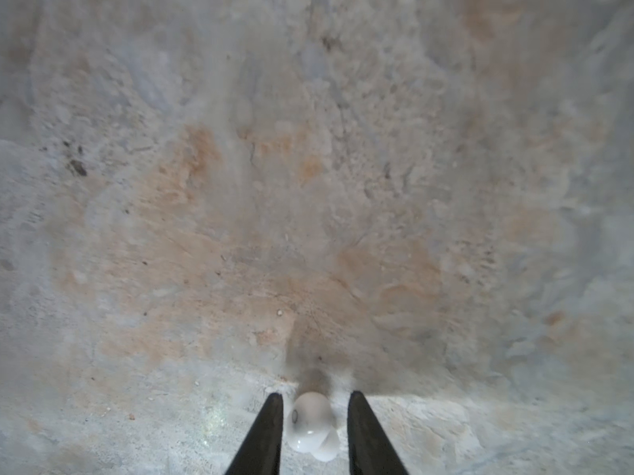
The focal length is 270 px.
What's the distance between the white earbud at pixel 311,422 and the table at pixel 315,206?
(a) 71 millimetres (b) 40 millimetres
a
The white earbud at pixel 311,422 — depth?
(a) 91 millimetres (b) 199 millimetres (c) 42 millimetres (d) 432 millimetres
a
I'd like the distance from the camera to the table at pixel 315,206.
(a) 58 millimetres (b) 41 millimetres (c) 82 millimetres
c
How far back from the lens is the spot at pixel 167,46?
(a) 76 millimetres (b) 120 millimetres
a
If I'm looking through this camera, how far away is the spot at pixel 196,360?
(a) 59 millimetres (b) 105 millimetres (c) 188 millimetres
b
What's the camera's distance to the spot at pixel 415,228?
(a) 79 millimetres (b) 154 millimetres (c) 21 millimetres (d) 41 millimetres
a
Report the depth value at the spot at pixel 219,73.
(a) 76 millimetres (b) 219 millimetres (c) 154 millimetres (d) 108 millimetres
a
